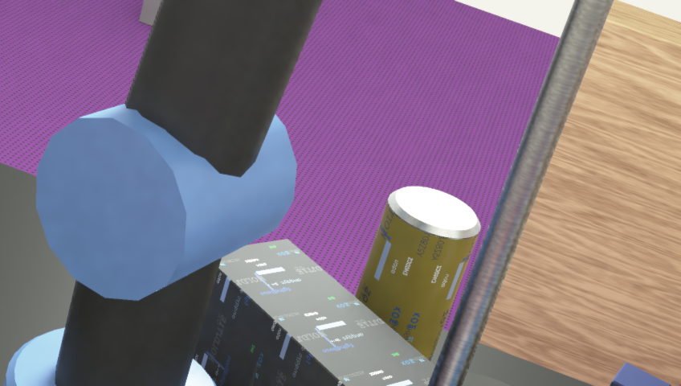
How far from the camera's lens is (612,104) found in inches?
97.85

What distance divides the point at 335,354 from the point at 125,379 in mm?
133

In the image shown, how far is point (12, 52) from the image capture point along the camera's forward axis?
3542mm

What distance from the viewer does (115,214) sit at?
0.668 metres

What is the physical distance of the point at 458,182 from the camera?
362.5 cm

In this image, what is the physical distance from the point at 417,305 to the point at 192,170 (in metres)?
0.284

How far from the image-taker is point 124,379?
2.374 feet

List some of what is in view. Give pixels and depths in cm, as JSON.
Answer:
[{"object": "can", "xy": [418, 263], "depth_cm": 88.1}]

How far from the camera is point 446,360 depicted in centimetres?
64.8

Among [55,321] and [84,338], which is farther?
[55,321]

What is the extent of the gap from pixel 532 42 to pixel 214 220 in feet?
14.667

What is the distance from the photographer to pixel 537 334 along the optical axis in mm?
2694

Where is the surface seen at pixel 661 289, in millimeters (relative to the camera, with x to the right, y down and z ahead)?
(630, 188, 2599)

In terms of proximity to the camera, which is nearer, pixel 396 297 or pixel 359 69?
pixel 396 297

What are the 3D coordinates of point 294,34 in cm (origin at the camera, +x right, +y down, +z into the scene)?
(-2.3, -7.7, 64.5)

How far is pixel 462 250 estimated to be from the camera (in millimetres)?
885

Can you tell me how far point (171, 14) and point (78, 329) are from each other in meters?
0.191

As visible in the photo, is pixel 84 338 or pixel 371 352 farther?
pixel 371 352
